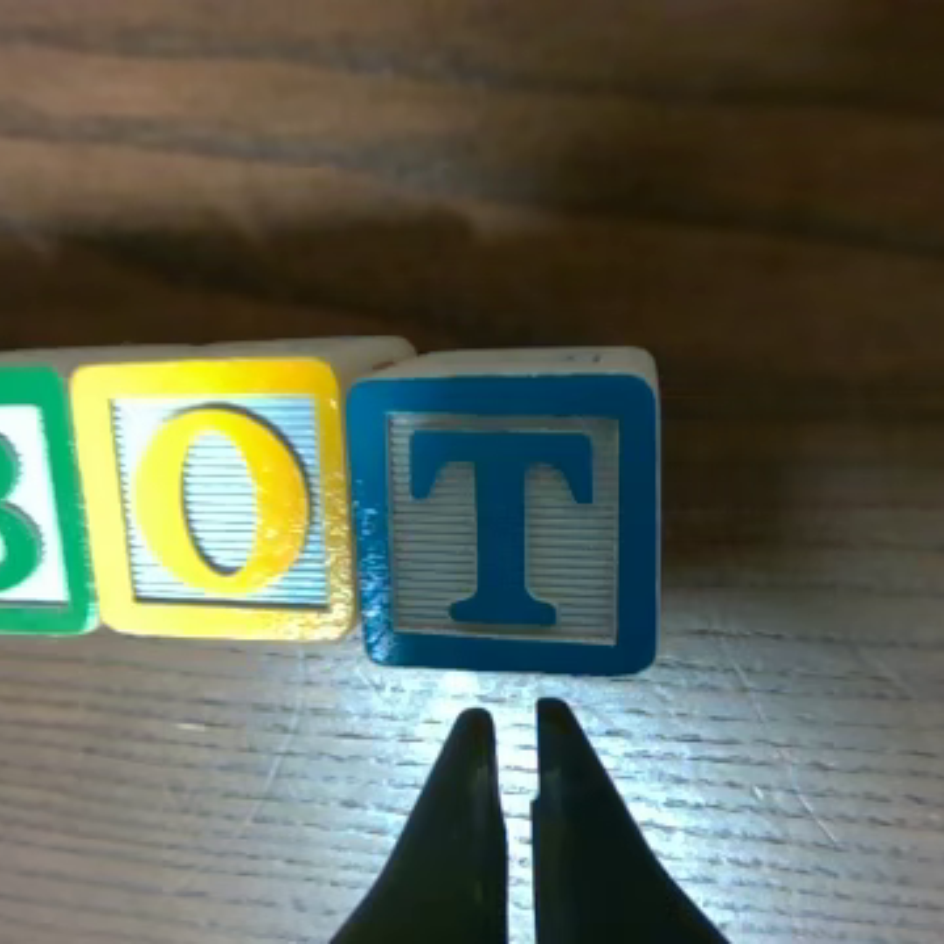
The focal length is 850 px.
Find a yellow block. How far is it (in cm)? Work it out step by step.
Location: (211, 436)
Endpoints: (205, 359), (221, 636)
Size in pixels = sqrt((221 - 205)^2 + (636 - 359)^2) = 277 px
Physical size ≈ 3.0 cm
Distance from the camera = focal length * physical size / size in pixels = 850 * 3.0 / 277 = 9.2 cm
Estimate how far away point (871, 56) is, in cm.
9.6
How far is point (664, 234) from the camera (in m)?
0.103
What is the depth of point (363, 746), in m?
0.125
